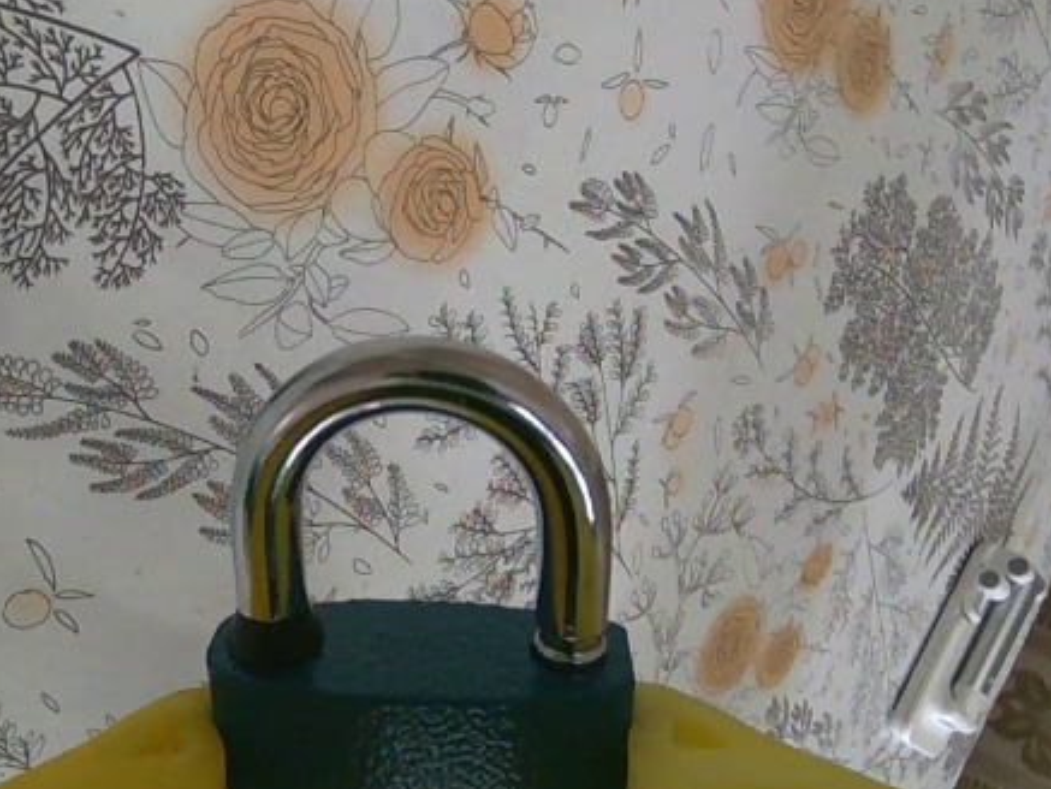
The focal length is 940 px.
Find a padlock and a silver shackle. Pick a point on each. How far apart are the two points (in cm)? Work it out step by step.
Padlock: pixel (426, 751), depth ≈ 7.7 cm
Silver shackle: pixel (390, 376), depth ≈ 7.1 cm
Gap across the image ≈ 3.1 cm
Depth gap = 7.7 - 7.1 = 0.6 cm
Distance = sqrt(gap across the image^2 + depth gap^2) = sqrt(3.1^2 + 0.6^2) = 3.2 cm
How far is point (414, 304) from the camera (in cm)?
20.8
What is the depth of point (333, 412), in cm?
7.4
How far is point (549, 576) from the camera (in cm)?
7.9
